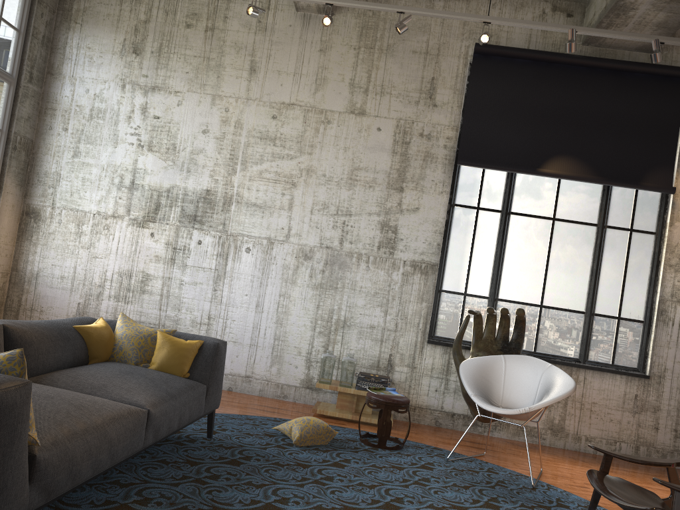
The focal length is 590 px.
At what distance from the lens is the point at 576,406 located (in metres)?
6.71

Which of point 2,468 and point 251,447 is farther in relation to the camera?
point 251,447

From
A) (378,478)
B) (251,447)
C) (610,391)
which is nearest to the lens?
(378,478)

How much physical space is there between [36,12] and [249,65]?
2.59 metres

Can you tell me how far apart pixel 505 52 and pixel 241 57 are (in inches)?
124

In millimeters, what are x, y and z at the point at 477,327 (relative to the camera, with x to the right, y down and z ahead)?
(1509, 581, 6445)

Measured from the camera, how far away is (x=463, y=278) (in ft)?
22.9

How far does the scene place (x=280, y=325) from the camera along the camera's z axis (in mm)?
7004

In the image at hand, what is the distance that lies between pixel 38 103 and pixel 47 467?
623 cm

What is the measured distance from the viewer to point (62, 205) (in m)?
7.27

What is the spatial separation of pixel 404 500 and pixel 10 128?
20.2 ft

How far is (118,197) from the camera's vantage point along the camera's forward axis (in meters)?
7.23

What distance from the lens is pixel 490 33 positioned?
6985 mm

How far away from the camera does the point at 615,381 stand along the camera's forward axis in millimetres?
6689

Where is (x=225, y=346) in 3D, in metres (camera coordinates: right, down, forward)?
(-0.92, 0.58, 4.75)

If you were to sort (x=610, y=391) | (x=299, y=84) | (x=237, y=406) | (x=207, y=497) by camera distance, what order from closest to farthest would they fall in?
(x=207, y=497), (x=237, y=406), (x=610, y=391), (x=299, y=84)

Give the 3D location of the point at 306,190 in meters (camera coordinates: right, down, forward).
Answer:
(-0.40, -1.00, 7.06)

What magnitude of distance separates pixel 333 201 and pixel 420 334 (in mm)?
1878

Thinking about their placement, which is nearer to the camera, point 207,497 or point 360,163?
point 207,497

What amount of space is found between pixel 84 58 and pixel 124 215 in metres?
2.06

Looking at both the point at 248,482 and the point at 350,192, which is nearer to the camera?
the point at 248,482

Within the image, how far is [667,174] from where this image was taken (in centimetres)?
673

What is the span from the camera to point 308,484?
407 cm
